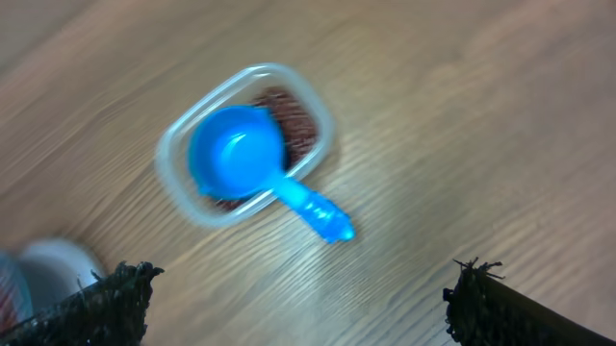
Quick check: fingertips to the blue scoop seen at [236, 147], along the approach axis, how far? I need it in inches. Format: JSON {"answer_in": 9.4}
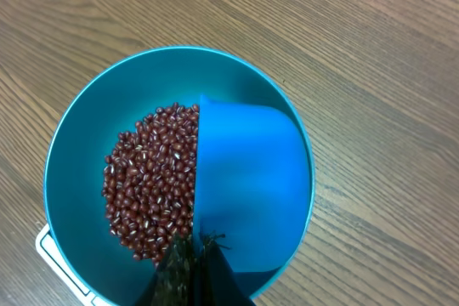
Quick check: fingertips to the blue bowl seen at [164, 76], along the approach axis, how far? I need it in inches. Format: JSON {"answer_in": 5.5}
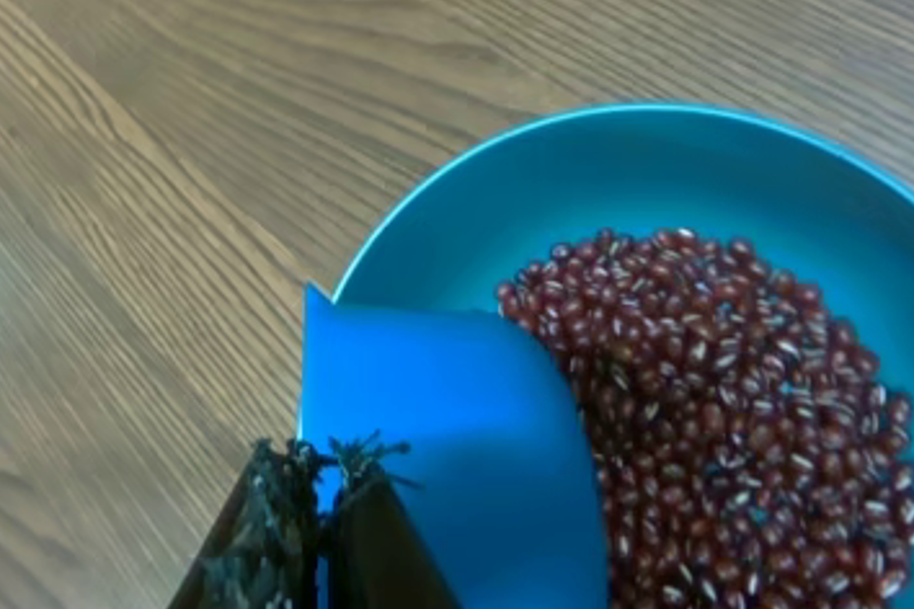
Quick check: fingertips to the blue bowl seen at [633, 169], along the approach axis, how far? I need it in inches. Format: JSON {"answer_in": 5.6}
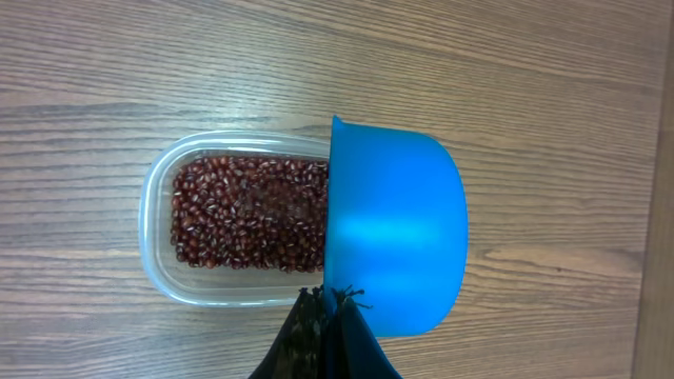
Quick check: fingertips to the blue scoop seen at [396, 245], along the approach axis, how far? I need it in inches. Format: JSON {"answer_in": 0.5}
